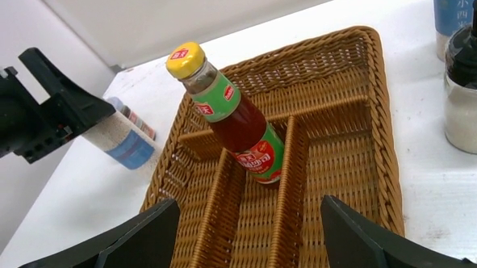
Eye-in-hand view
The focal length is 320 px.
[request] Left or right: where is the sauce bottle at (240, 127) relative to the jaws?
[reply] left
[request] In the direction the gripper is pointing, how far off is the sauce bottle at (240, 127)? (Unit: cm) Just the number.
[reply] 14.0
